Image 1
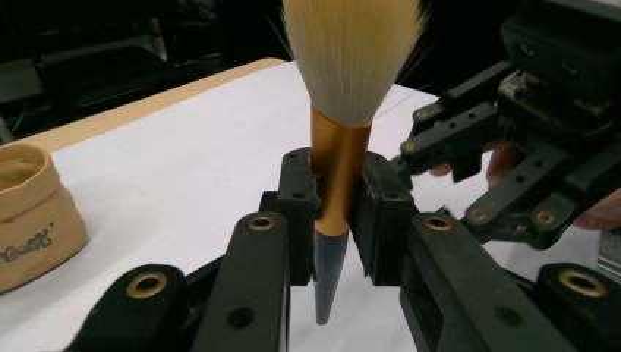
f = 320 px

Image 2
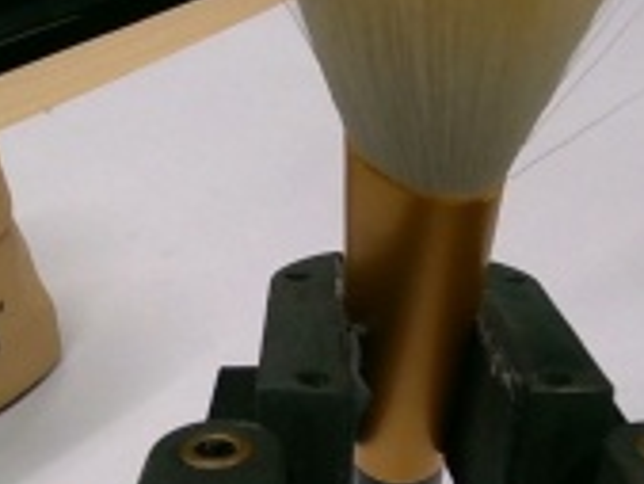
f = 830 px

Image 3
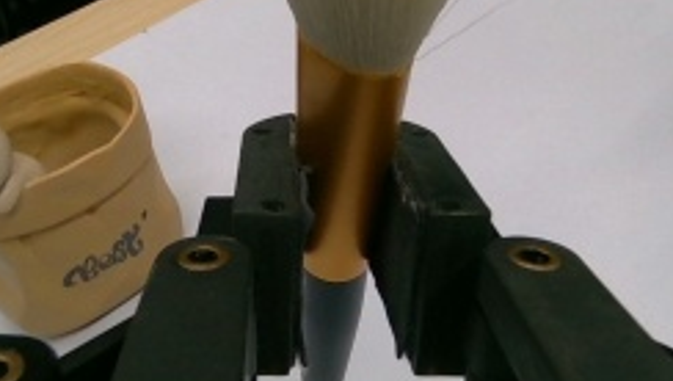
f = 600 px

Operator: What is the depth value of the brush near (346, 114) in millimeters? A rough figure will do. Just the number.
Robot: 86
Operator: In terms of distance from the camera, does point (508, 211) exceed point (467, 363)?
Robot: Yes.
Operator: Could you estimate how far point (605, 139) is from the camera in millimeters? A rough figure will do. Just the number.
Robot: 298
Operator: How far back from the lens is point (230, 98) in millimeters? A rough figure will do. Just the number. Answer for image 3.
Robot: 332
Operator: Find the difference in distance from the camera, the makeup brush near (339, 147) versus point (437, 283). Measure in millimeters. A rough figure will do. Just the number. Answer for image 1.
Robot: 25
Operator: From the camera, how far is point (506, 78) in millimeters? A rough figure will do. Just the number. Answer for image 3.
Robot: 332
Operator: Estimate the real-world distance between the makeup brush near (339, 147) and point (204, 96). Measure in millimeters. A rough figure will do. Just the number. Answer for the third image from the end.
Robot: 443
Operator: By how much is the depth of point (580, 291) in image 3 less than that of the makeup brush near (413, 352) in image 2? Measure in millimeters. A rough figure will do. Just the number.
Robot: 21
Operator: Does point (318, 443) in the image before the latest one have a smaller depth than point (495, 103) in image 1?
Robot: Yes.
